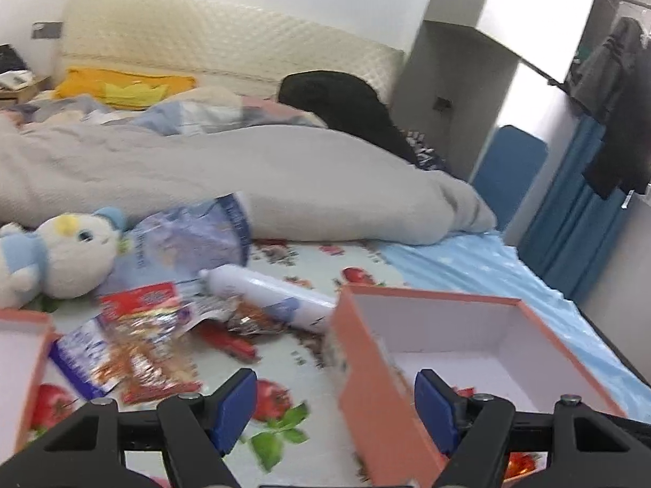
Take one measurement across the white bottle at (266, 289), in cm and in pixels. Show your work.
True size ≈ 4.9 cm
Endpoints: (261, 308), (271, 276)
Apparent size = √((271 − 261)² + (308 − 276)²) = 34 px
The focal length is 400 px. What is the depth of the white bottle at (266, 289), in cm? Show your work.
Depth = focal length × true size ÷ apparent size = 400 × 4.9 ÷ 34 = 57.6 cm
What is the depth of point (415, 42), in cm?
194.7
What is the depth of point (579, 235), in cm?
217.7
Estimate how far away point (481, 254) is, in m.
1.076
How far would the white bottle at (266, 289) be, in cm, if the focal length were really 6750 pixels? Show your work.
Depth = focal length × true size ÷ apparent size = 6750 × 4.9 ÷ 34 = 972.8 cm
